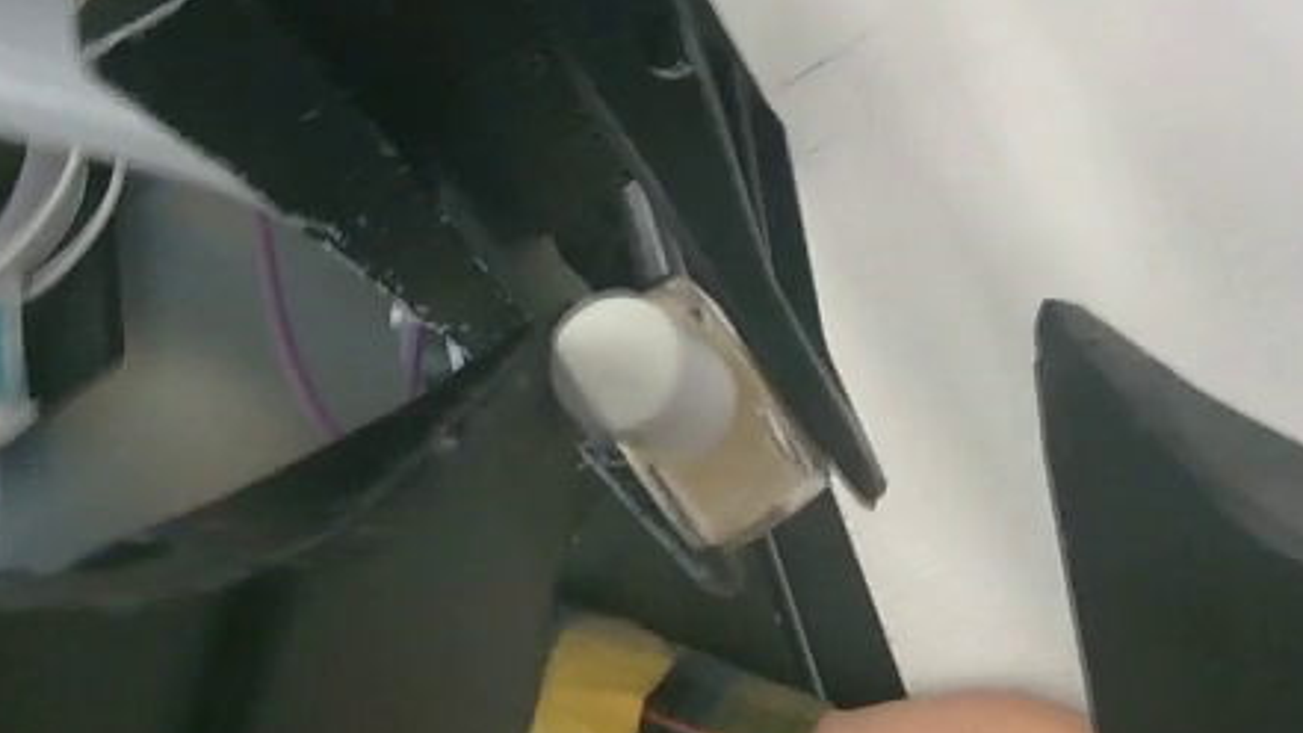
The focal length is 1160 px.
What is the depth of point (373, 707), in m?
0.080
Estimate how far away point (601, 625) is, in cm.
43.4
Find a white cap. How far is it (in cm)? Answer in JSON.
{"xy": [636, 373], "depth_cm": 15.4}
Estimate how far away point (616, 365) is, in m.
0.151
